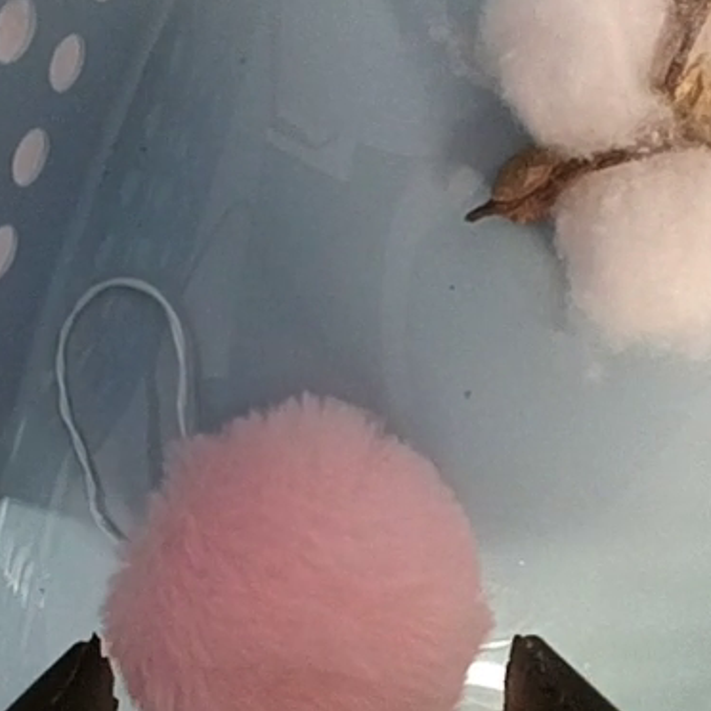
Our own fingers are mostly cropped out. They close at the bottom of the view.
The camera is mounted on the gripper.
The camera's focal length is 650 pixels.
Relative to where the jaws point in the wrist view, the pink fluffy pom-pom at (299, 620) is 2.9 cm up.
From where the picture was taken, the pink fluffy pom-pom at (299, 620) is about 7.0 cm away.
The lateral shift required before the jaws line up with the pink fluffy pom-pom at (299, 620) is 0.1 cm to the left.
